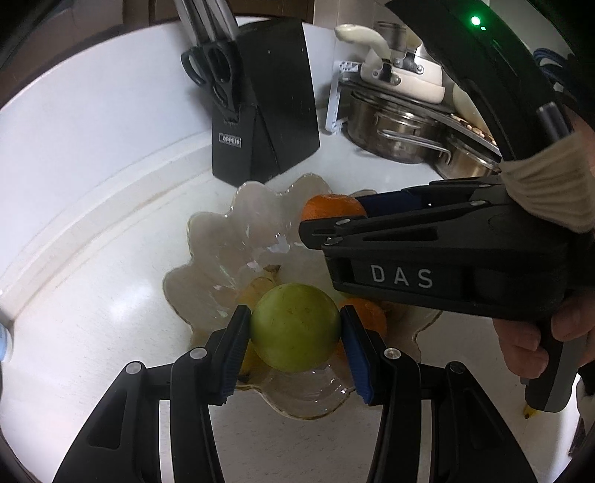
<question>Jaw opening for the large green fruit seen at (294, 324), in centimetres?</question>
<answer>4.2 cm</answer>
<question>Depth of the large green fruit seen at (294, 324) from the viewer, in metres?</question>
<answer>0.095 m</answer>
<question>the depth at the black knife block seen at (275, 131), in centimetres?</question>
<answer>25.8 cm</answer>
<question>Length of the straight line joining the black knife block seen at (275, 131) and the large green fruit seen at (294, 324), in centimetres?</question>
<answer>24.6 cm</answer>
